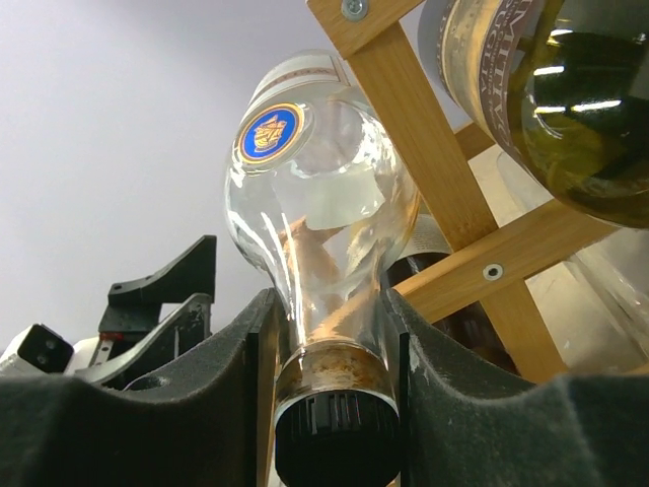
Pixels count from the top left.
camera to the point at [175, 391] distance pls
Approximately 66 mm.

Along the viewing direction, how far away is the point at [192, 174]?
Approximately 755 mm.

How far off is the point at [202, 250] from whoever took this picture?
Approximately 414 mm.

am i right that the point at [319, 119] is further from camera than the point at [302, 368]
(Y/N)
Y.

